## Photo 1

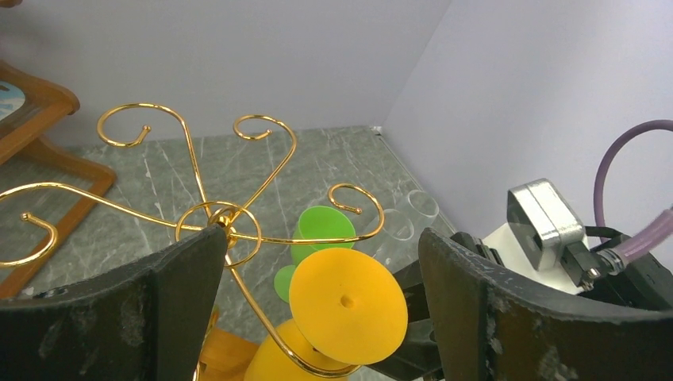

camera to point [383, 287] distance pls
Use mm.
218
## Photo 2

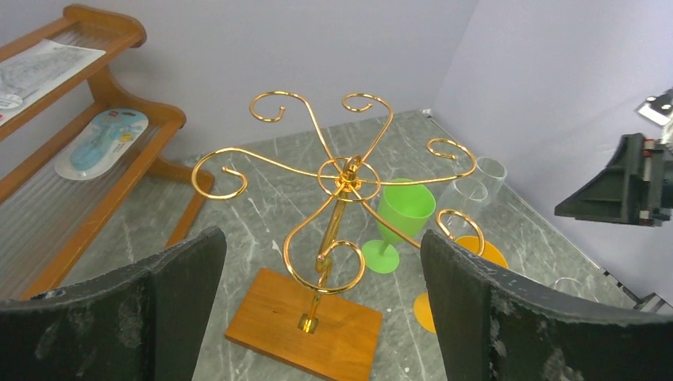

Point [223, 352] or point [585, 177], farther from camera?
point [585, 177]
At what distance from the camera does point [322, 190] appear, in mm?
736
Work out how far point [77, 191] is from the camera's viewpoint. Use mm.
442
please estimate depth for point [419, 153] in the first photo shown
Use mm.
942
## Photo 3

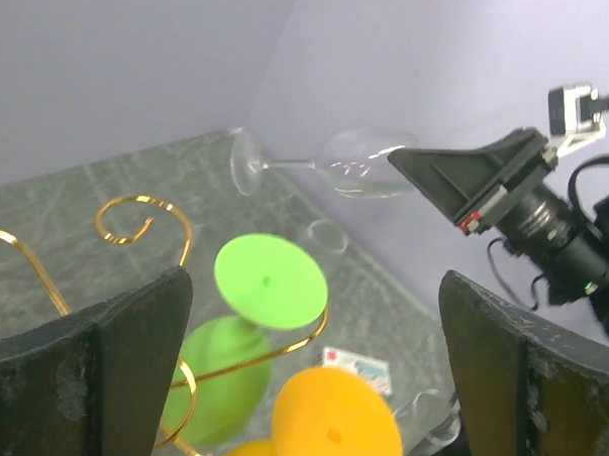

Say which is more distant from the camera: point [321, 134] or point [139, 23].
point [321, 134]
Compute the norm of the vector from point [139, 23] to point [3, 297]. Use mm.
407
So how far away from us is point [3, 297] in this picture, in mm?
546
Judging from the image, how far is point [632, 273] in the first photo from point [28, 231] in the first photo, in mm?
688
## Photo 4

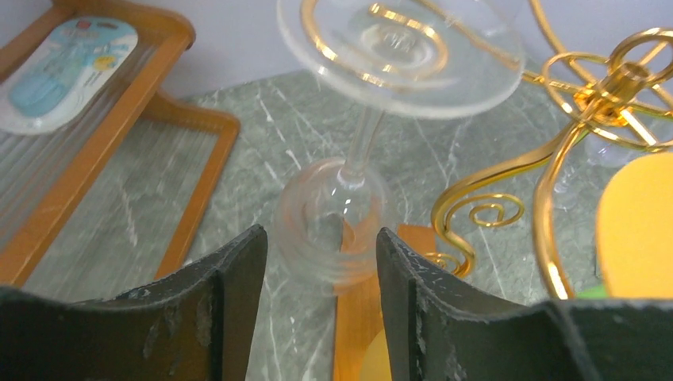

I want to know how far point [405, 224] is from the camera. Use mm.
464
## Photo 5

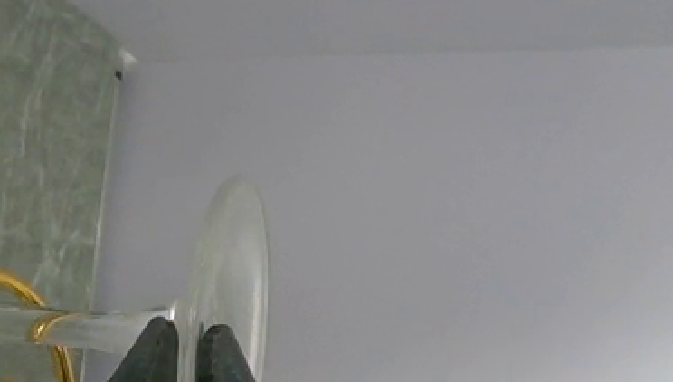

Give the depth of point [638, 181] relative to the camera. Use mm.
755
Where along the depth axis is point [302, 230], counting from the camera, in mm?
809
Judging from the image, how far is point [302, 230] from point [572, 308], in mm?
266
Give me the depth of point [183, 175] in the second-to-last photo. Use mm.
453
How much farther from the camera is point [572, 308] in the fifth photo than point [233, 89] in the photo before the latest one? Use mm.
185
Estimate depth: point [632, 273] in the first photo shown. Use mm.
215
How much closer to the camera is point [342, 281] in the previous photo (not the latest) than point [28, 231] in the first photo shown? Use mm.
101
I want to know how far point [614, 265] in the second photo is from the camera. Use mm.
752
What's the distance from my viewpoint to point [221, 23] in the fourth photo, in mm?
481
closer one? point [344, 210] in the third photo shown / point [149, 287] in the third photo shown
point [149, 287] in the third photo shown
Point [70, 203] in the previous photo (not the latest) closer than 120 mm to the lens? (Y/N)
N
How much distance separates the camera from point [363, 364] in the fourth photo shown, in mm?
341
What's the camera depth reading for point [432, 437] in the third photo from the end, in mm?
656
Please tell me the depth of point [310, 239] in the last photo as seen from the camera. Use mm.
806
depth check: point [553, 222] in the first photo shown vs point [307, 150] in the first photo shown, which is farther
point [307, 150] in the first photo shown
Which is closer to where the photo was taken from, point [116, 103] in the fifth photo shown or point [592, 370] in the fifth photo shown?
point [592, 370] in the fifth photo shown
